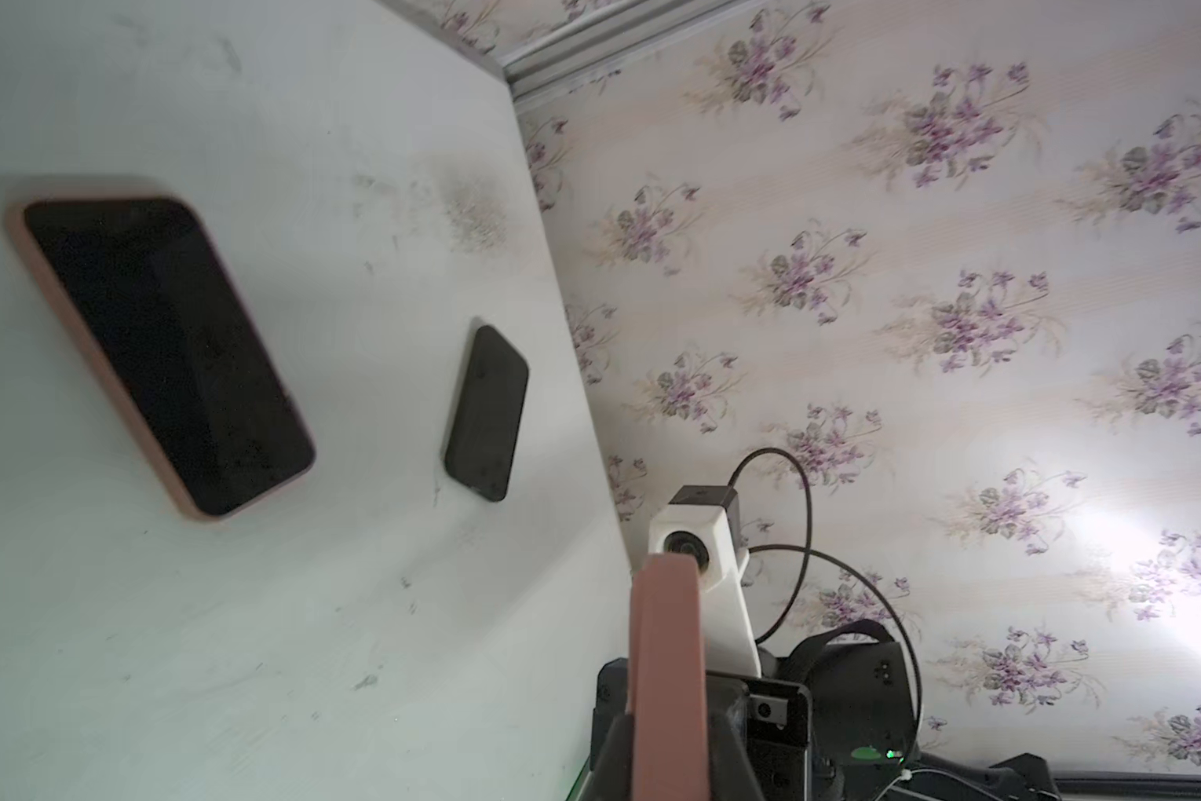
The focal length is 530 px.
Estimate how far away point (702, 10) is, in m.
0.622
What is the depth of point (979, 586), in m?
0.725
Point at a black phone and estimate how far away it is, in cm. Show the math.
Pixel: (486, 415)
Edge pixels: (471, 491), (502, 335)
Span in the image = √((502 − 471)² + (491 − 335)²) = 159 px
Actual span ≈ 15.2 cm
Distance = focal length × actual span / span in the image = 530 × 15.2 / 159 = 50.7 cm
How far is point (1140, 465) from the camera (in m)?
0.643
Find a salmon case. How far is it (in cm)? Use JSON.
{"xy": [163, 352], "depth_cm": 26.3}
